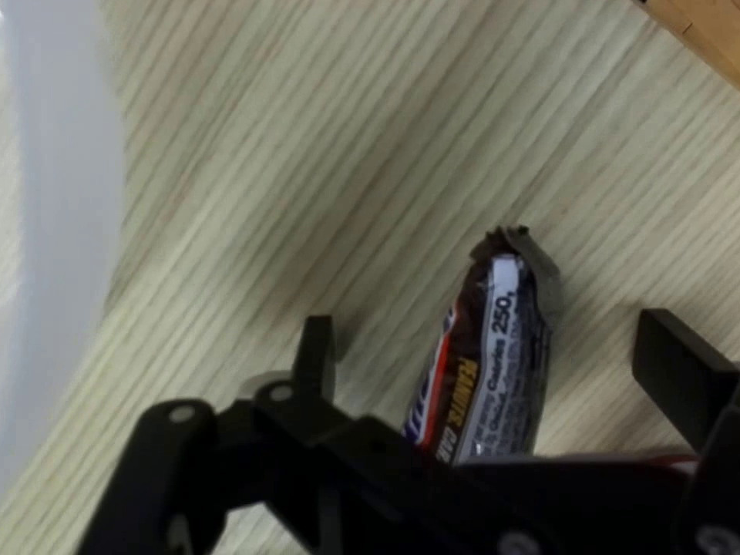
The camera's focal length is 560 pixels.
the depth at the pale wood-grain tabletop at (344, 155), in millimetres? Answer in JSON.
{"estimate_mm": 154}

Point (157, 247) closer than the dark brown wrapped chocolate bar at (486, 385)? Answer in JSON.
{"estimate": false}

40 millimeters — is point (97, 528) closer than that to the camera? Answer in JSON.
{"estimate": false}

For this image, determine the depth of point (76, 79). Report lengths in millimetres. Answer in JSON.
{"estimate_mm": 150}

